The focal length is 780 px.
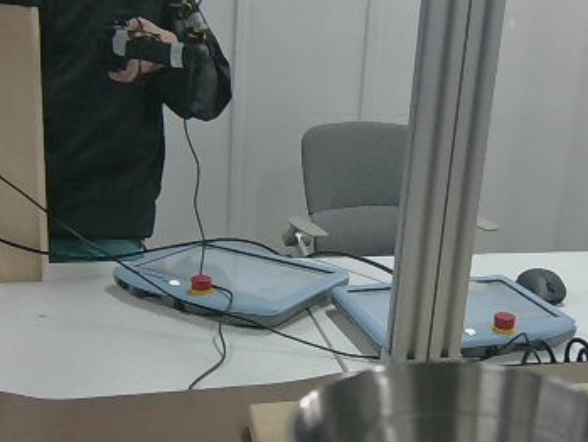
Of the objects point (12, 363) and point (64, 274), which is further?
point (64, 274)

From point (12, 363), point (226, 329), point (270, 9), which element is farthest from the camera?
point (270, 9)

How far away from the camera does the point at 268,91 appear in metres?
2.550

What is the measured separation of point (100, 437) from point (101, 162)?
0.958 m

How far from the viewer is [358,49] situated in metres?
2.582

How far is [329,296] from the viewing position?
3.781 ft

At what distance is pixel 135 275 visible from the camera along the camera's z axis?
1.180 meters

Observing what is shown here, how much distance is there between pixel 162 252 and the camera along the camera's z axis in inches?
50.61

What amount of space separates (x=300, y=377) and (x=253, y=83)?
1.725 meters

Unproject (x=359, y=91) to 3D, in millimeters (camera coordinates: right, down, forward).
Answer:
(219, -427, 2614)

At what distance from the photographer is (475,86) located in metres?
0.621

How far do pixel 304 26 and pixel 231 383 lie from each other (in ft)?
5.917

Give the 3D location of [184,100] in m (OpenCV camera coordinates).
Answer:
(-0.188, -0.209, 1.407)

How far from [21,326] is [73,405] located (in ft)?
1.492

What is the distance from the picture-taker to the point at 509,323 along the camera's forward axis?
0.994 metres

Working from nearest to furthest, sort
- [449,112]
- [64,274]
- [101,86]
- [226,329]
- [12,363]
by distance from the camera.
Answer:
[449,112]
[12,363]
[226,329]
[64,274]
[101,86]

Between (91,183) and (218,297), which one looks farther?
(91,183)

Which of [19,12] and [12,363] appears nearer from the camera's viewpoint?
[12,363]

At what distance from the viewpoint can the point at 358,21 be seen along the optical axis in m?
2.556

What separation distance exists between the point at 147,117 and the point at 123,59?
225mm

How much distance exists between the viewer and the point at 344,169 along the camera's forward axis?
226.1 cm

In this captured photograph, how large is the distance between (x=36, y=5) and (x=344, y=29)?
1.540 meters

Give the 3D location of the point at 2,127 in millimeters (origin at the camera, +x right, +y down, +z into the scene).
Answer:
(-406, -130, 1162)
